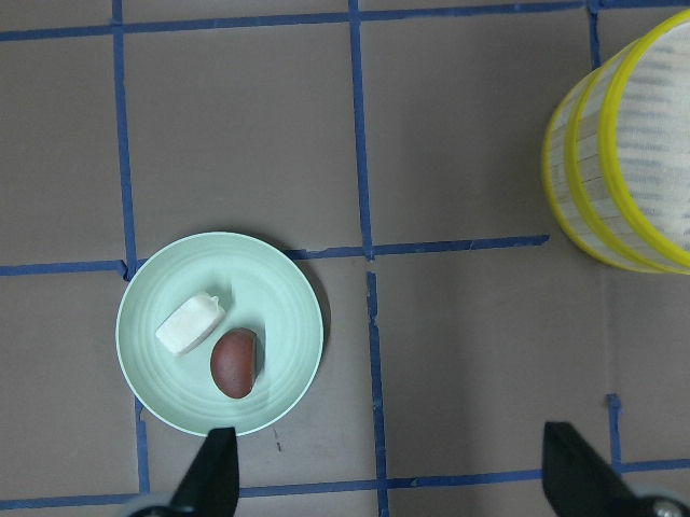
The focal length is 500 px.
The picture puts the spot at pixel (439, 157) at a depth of 0.51m.
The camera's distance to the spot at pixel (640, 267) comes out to 0.45m.
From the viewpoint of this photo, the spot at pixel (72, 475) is 0.52m away.
